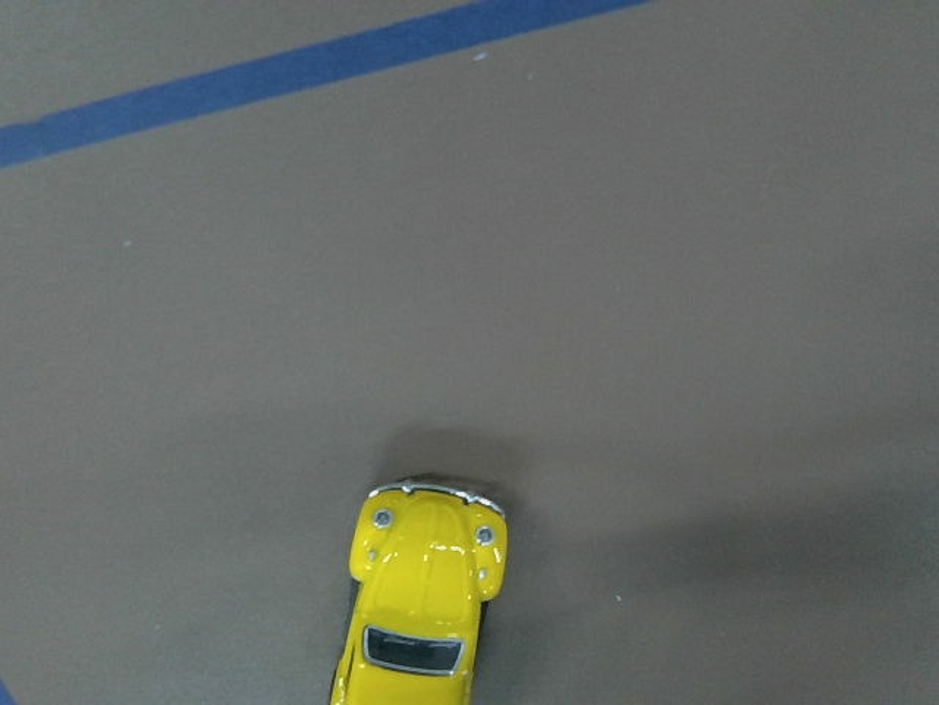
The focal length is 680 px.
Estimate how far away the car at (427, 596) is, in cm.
21.0
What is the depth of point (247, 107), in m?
0.185
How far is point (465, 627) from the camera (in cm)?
20.3
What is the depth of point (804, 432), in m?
0.218
